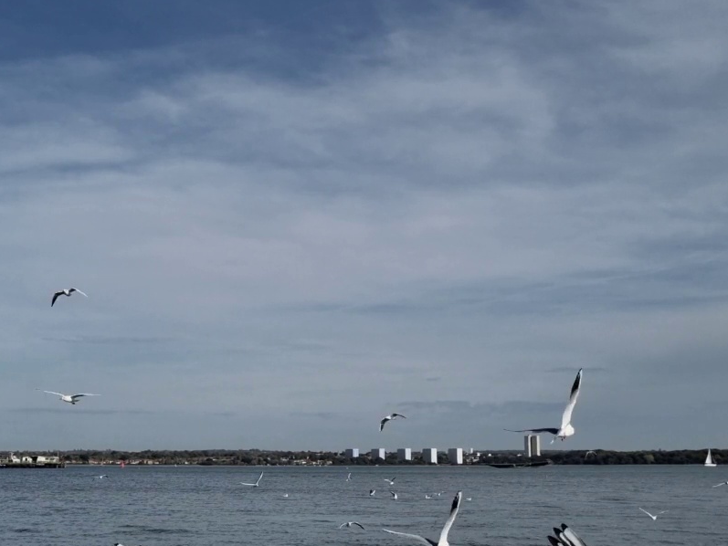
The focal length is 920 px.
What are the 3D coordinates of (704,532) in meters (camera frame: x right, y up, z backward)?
(15.59, -11.93, -42.89)

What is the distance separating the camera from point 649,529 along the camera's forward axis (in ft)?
146

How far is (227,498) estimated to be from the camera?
248 feet

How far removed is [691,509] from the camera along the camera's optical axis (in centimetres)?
5949

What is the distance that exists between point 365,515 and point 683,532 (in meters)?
18.0

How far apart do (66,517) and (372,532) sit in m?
21.6

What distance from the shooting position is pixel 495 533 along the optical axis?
134 ft

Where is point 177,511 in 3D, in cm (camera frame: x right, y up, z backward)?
(-1184, -1517, -5768)

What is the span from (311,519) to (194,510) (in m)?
12.3

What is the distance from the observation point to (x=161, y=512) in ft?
187

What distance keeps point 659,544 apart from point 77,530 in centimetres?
2662

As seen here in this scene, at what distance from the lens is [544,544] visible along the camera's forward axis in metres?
35.8

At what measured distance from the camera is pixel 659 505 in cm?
6504

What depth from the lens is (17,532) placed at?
1685 inches

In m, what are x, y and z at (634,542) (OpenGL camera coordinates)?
(10.99, -11.01, -37.97)

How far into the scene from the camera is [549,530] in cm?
4310
